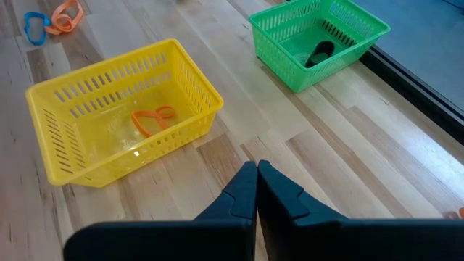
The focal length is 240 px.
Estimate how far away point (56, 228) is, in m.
0.209
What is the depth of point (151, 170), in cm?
24.3
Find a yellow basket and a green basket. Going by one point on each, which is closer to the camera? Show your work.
Yellow basket: at (124, 109), depth ≈ 27.5 cm
Green basket: at (318, 40), depth ≈ 36.1 cm
Comparison: 27.5 < 36.1
Closer: yellow basket
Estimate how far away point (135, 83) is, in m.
0.272
